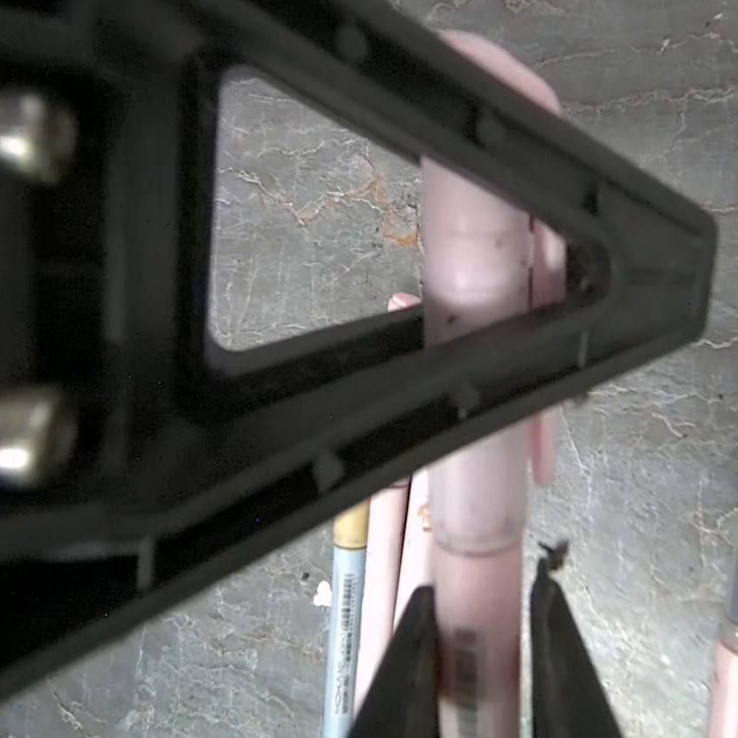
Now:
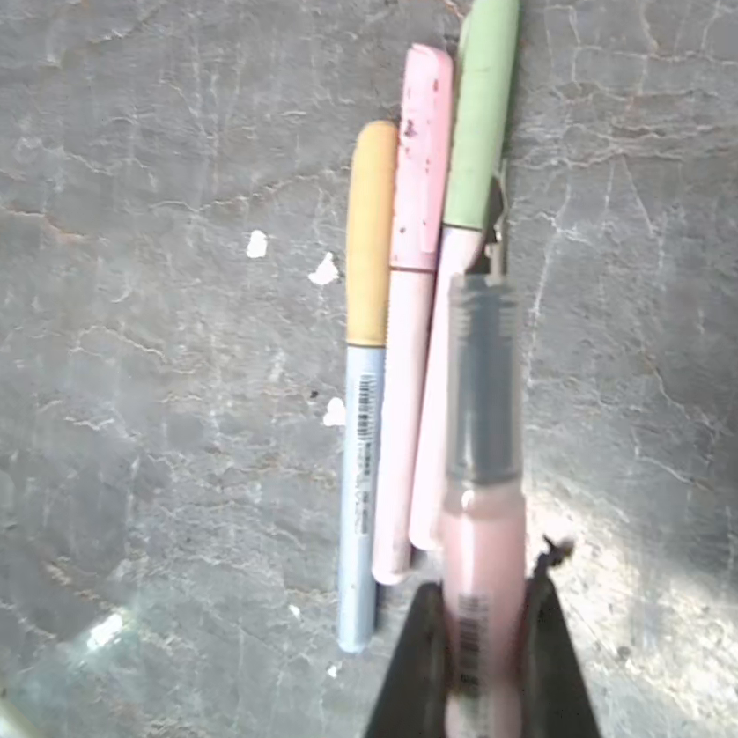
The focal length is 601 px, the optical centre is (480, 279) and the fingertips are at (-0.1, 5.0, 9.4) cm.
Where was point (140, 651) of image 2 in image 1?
out of view
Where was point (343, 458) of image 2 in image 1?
[329, 638]
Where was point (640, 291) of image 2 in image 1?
[573, 520]
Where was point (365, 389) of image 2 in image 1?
[349, 586]
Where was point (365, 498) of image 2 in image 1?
[346, 681]
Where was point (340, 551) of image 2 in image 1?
[324, 723]
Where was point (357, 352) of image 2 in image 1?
[343, 553]
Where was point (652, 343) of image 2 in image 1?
[582, 564]
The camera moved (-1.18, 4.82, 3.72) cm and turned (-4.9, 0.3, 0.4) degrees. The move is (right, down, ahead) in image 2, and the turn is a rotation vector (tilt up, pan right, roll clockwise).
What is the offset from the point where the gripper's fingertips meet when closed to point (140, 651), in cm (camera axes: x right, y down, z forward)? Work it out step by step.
Same point in image 1: out of view, so can't triangulate
Depth by eye ≈ 21.3 cm
Right of the camera ≈ -12.2 cm
Down from the camera ≈ 12.4 cm
From the fingertips = (right, down, depth) - fingertips = (-12.2, 12.4, 21.3) - (-0.1, 5.0, 9.4) = (-12.1, 7.4, 11.9) cm
Would closing now pinch that exact spot? no
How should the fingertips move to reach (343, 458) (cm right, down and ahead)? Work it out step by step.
Same point in image 1: (329, 638)
Lens distortion: small, but non-square pixels can throw off triangulation
Depth by eye ≈ 16.7 cm
Right of the camera ≈ -3.8 cm
Down from the camera ≈ 4.7 cm
From the fingertips = (right, down, depth) - fingertips = (-3.8, 4.7, 16.7) - (-0.1, 5.0, 9.4) = (-3.7, -0.3, 7.3) cm
Would closing now pinch that exact spot? no
